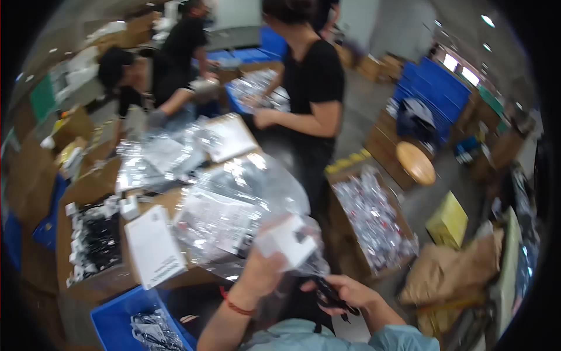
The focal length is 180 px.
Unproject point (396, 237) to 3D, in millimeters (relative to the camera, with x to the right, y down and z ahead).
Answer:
(583, 284, 669)

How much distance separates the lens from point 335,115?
53.7cm

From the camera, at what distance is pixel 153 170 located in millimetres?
519

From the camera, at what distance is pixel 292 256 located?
0.198m

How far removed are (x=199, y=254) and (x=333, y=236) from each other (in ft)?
1.961

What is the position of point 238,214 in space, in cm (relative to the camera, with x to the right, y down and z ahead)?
(-8.8, 9.4, 44.5)

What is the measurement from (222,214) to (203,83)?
3.592 feet

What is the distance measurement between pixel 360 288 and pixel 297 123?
497 millimetres

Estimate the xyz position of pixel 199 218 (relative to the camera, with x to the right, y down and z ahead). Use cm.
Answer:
(-19.6, 10.9, 43.9)

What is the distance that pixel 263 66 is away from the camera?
132.6 centimetres

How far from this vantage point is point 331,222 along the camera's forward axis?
30.42 inches

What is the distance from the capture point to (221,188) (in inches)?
19.96

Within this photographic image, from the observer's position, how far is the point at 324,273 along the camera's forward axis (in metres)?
0.231

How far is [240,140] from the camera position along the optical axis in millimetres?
625

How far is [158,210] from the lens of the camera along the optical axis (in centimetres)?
42.9
